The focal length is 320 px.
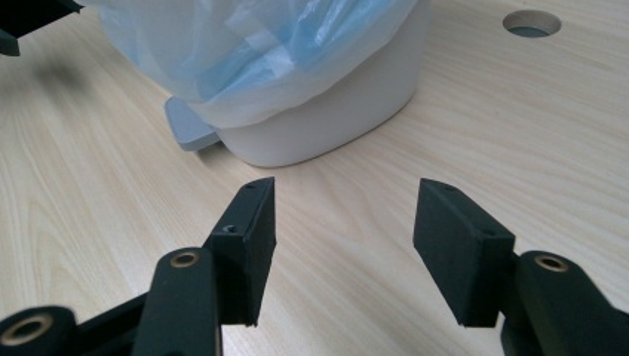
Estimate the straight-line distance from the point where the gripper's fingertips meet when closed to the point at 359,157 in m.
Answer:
0.139

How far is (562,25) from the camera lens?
0.991 ft

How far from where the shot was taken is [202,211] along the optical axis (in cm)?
24.0

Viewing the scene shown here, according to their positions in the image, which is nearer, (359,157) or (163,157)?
(359,157)

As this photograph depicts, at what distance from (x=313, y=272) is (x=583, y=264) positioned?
0.152 meters

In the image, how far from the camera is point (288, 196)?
236 mm

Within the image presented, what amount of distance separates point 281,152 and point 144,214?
117mm

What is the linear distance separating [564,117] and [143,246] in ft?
1.063

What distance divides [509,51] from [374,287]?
253 millimetres

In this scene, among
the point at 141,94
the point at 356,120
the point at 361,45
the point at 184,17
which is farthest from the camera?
the point at 141,94

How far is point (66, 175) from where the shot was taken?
28.6 cm

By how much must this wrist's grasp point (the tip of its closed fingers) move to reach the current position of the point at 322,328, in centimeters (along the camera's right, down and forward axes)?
(-0.4, 7.8, 6.8)

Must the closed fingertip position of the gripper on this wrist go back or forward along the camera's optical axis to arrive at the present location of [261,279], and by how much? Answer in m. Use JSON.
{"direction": "back", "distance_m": 0.029}

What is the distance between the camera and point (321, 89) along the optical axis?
0.590 feet

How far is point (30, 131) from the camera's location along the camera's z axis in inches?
13.20

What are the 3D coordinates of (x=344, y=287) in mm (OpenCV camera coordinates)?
(18, 65, 192)

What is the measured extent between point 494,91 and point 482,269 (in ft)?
0.798

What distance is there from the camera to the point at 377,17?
156mm

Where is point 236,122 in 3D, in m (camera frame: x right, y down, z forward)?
(-0.047, -0.034, 0.196)

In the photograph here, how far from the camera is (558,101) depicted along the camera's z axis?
0.819ft

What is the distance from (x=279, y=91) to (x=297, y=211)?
9.0cm

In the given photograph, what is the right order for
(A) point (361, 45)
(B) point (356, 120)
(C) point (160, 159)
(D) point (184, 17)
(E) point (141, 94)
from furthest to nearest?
(E) point (141, 94) → (C) point (160, 159) → (B) point (356, 120) → (A) point (361, 45) → (D) point (184, 17)

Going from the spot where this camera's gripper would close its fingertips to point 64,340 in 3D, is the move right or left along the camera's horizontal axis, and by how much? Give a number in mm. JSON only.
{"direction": "left", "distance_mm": 48}

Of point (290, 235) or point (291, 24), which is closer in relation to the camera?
point (291, 24)

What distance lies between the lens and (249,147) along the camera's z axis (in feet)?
0.762

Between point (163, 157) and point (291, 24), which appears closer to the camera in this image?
point (291, 24)

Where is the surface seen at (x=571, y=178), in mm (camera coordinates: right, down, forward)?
(169, 1, 210)
